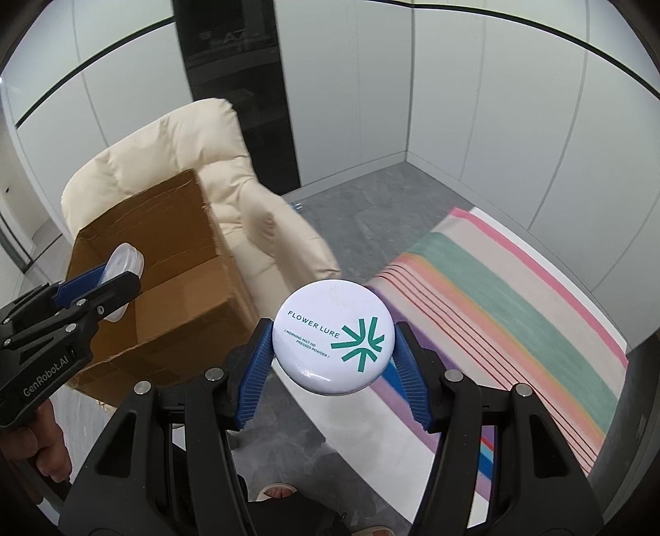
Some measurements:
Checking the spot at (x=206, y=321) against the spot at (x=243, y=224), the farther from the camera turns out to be the spot at (x=243, y=224).
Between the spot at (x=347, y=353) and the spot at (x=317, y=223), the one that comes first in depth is the spot at (x=347, y=353).
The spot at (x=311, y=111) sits 1.06 meters from the camera.
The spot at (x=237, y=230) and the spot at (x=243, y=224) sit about 0.03 meters from each other.
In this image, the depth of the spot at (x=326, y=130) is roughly 1.17 meters.
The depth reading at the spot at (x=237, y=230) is 0.60 meters.
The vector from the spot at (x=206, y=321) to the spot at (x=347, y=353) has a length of 0.17 meters.
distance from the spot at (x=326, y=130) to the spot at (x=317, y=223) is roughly 0.48 meters
